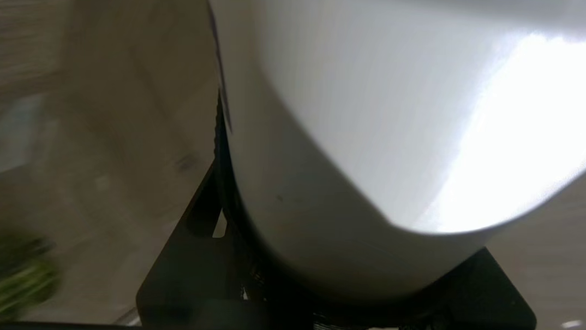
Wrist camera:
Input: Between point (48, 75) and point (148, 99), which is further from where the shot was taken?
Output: Ranking point (148, 99) and point (48, 75) by depth, the farther comes out as point (48, 75).
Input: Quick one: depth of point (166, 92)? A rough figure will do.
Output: Point (166, 92) has a depth from the camera of 92 cm.
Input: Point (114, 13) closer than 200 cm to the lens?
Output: yes
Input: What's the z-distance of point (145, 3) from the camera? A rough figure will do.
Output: Looking through the camera, point (145, 3) is about 82 cm away.
